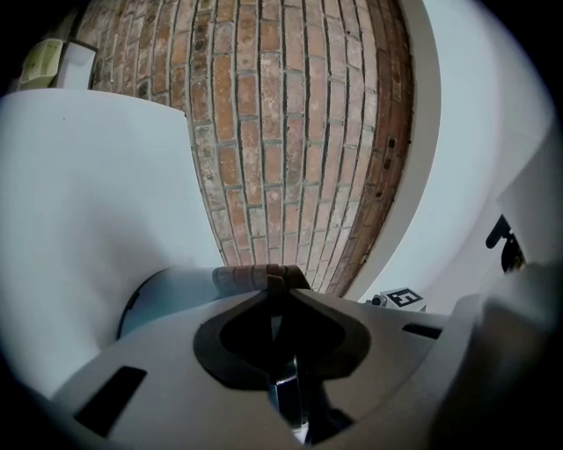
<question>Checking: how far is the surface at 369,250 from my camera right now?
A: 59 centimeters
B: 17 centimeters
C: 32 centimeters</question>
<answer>A: 59 centimeters</answer>
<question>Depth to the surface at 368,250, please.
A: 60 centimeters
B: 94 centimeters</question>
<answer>A: 60 centimeters</answer>
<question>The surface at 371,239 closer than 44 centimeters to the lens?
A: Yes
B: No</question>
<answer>B: No</answer>
